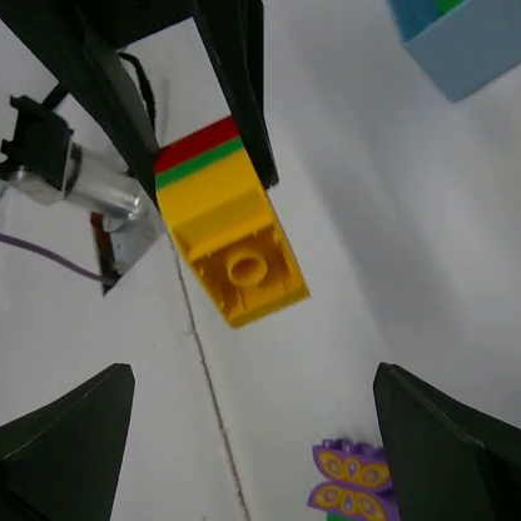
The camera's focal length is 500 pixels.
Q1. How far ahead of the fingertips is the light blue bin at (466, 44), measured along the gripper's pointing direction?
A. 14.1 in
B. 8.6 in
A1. B

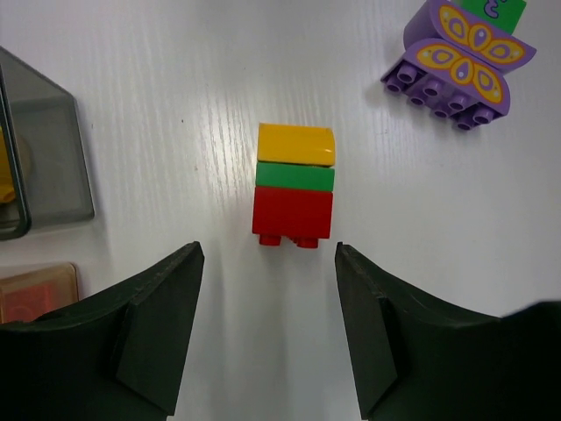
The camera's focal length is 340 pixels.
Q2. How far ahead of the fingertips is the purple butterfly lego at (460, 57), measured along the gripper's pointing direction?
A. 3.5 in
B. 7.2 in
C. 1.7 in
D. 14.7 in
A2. A

